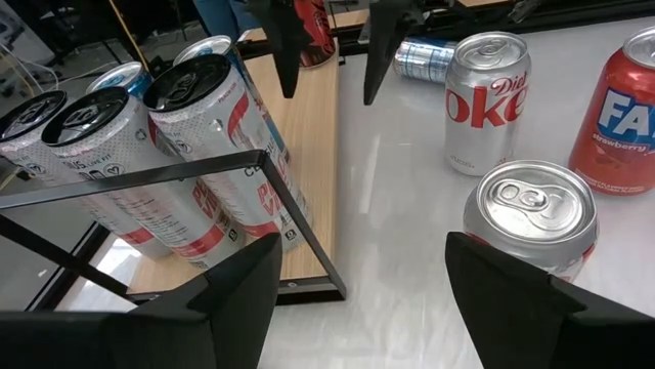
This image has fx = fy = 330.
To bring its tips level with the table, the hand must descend 182 mm.
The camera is 277 mm above the table.
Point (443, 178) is 0 mm above the table.
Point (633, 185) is 21 mm above the table.
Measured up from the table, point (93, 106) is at 200 mm.
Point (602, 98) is 91 mm above the table.
